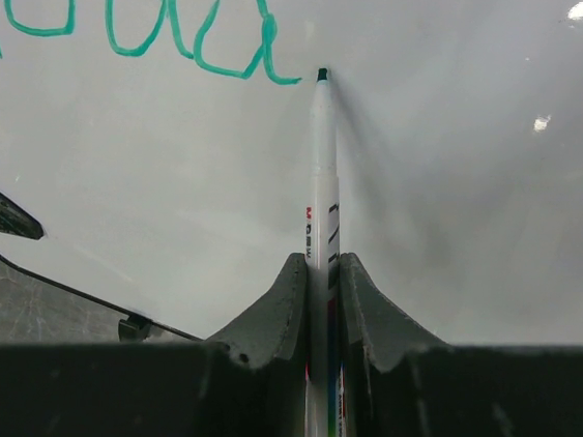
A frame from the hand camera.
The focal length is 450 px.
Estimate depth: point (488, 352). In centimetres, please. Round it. 3
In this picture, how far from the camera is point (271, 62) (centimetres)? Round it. 14
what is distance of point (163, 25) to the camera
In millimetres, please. 150
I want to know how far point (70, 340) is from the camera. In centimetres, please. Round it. 35
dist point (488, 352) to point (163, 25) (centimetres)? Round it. 15
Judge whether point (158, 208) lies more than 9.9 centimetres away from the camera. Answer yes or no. Yes.
